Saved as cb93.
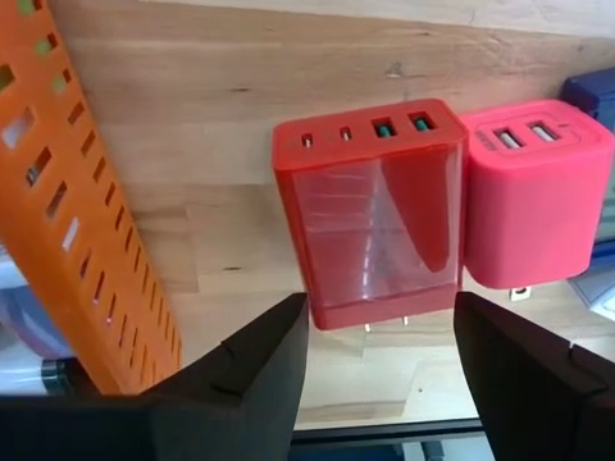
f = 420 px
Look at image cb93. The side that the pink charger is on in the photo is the right.
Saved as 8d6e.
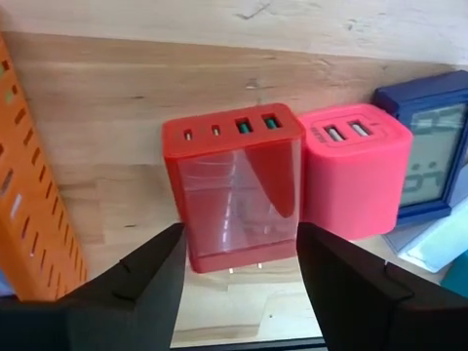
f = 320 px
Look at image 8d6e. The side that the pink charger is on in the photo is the right.
